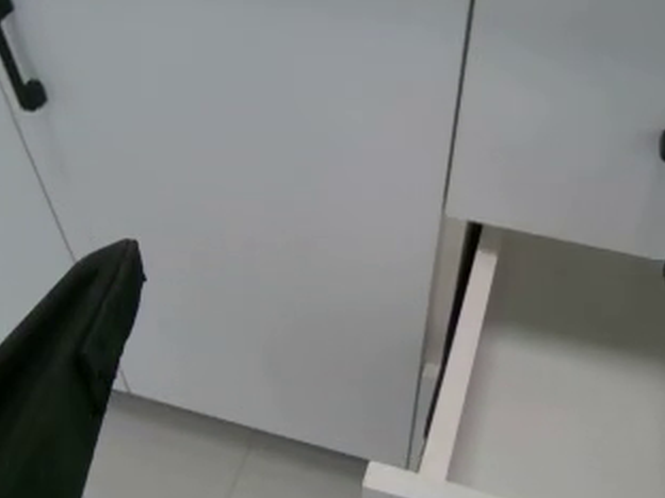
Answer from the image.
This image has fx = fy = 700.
Looking at this photo, what's the depth of the drawer located at (576, 475) (meters)? Roughly is fine. -> 0.57
Can you tell me which is farther away, the surface at (582, 301) or the surface at (378, 9)? -> surface at (582, 301)
Do you think the surface at (634, 445) or the surface at (58, 233) is closer to the camera? -> surface at (634, 445)
Can you estimate how far the surface at (450, 143) is from the surface at (634, 445) (meters)? Roughly is fine. -> 0.32
